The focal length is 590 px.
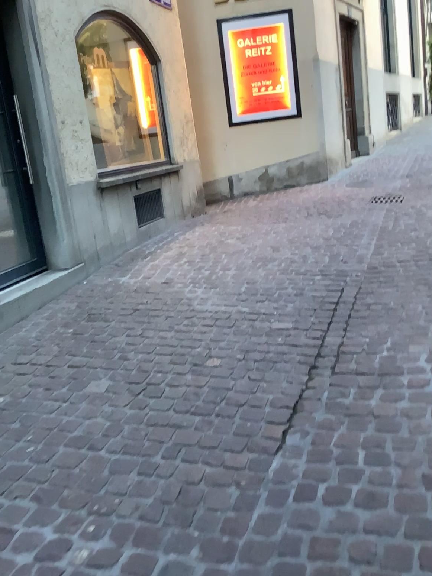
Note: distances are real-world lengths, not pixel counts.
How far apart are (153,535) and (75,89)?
3.76 meters

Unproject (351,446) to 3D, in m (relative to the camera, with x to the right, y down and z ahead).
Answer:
(0.49, 0.57, 2.17)

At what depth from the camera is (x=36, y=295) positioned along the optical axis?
395 cm

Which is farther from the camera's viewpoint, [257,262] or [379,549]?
[257,262]

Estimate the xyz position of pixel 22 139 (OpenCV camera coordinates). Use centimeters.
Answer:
(-135, -104, 416)

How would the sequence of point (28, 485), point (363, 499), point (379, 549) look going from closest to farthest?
point (379, 549), point (363, 499), point (28, 485)

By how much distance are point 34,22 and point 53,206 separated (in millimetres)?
1290

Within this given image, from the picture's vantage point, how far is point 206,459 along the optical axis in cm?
219

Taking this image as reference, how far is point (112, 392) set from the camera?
272cm

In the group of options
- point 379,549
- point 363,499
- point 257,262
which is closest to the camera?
point 379,549

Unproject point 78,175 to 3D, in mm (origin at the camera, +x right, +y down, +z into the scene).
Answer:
(-1080, -884, 4676)

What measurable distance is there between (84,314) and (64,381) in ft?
3.12

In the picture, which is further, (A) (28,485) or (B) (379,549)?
(A) (28,485)

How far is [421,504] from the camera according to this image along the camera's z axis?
71.4 inches

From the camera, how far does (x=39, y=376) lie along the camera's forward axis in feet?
9.67

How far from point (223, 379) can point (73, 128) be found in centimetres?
273

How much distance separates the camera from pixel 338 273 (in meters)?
4.22

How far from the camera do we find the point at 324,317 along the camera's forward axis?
3441mm

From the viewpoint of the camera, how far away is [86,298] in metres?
4.09

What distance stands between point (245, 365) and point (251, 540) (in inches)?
46.7

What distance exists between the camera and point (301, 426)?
7.69 feet

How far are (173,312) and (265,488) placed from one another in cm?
182
